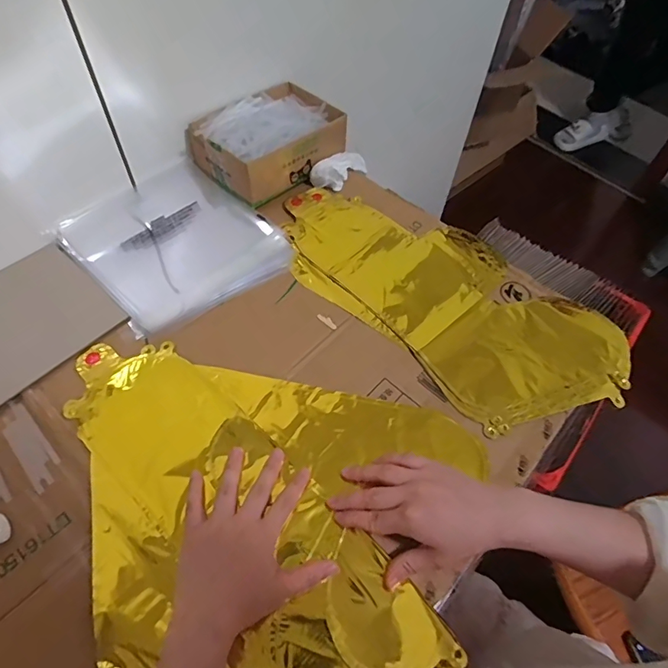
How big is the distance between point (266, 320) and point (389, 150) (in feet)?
3.915

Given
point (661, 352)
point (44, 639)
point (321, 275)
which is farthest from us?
point (661, 352)

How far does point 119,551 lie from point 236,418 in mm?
148

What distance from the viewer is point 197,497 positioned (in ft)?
1.393

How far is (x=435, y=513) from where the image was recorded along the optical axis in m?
0.383

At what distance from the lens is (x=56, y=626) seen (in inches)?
14.42

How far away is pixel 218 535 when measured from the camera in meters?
0.387

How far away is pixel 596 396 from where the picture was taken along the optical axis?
517 millimetres

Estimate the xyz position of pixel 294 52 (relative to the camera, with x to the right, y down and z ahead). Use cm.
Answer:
(-11.8, -84.5, 140.1)

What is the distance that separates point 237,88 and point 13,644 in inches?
62.04

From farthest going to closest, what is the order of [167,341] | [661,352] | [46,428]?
[661,352] → [167,341] → [46,428]

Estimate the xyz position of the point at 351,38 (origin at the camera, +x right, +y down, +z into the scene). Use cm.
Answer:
(4.9, -83.9, 132.5)

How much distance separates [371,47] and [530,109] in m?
1.065

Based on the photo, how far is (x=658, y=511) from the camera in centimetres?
39.6

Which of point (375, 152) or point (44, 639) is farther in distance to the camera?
point (375, 152)

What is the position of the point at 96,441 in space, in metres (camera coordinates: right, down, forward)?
(-0.228, 0.104, 0.448)

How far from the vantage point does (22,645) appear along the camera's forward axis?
36.0 centimetres

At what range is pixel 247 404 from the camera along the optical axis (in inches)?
18.91

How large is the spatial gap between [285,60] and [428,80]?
43.9 cm

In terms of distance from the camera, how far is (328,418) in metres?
0.480

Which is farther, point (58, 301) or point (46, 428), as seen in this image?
point (58, 301)

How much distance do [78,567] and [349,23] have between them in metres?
1.416
